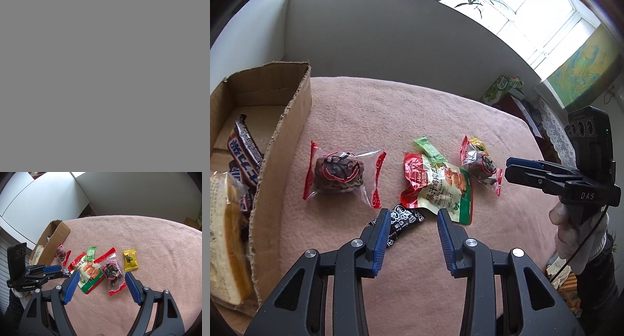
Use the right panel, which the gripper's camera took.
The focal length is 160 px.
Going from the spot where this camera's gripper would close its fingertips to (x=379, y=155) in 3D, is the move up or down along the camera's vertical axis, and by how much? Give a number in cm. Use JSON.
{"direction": "up", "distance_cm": 5.0}

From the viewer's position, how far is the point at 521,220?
219 millimetres

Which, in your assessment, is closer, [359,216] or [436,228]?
[359,216]

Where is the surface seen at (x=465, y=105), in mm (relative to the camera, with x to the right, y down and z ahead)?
(106, -136, 297)

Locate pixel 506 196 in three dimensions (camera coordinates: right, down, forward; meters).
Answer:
(0.154, 0.041, 0.230)

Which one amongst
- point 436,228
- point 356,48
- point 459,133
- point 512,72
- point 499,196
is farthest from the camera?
point 512,72

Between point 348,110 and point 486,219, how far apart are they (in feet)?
0.756

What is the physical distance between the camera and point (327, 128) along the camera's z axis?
6.27 inches

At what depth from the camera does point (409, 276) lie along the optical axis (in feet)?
0.410

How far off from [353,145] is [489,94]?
0.959 meters

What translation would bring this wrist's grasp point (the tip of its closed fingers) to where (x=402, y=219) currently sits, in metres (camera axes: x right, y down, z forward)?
(-0.011, 0.010, 0.012)

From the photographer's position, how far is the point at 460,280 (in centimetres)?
14.0

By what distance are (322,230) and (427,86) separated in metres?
0.810

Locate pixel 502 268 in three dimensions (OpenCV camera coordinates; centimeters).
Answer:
(4.5, 5.0, 6.1)

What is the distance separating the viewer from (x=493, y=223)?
0.631 feet

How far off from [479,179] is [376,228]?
170 mm

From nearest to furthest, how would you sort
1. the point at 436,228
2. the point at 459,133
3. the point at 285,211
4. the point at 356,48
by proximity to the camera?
the point at 285,211, the point at 436,228, the point at 459,133, the point at 356,48

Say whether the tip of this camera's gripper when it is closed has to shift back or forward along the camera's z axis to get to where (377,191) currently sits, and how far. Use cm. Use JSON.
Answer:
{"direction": "forward", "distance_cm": 2.4}

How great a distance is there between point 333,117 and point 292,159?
0.242ft

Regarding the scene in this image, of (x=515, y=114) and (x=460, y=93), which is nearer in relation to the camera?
(x=515, y=114)

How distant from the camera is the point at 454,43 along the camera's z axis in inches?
20.45

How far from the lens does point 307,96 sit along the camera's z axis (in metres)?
0.129

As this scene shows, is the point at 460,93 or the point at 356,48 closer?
the point at 356,48

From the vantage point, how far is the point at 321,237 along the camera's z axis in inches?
4.42

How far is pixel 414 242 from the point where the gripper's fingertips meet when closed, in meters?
0.037

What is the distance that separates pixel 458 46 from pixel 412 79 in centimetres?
28.1

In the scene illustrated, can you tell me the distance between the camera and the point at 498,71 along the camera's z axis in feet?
2.264
